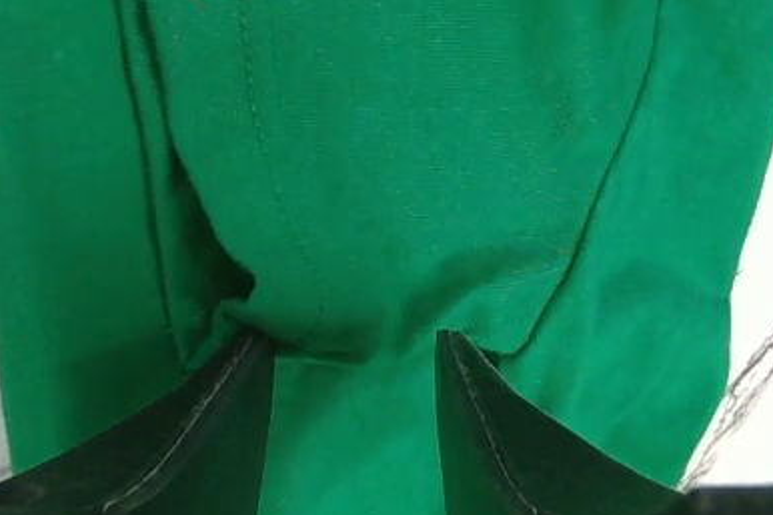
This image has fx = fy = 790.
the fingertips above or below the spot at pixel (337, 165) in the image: below
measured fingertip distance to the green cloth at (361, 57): 5.4 cm
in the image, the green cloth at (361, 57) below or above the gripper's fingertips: above
